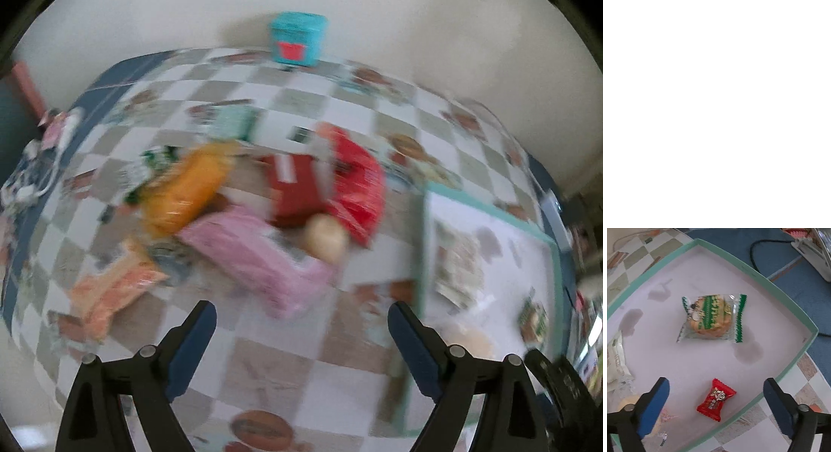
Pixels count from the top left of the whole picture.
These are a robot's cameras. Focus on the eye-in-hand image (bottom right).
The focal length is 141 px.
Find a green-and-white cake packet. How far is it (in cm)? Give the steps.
Location: (713, 316)
Edge pixels: (711, 339), (712, 294)
Span in the image = √((712 − 711)² + (339 − 294)²) = 45 px
True span ≈ 5.4 cm
Distance = focal length × true span ÷ span in the image = 141 × 5.4 ÷ 45 = 16.9 cm
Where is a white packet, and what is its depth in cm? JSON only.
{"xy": [613, 360], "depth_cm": 16.2}
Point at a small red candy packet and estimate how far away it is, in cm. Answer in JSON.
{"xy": [716, 400], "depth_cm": 13.9}
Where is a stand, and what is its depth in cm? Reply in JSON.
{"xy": [816, 262], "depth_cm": 18.3}
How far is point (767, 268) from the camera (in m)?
0.195
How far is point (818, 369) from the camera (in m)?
0.144
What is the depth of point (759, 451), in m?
0.127
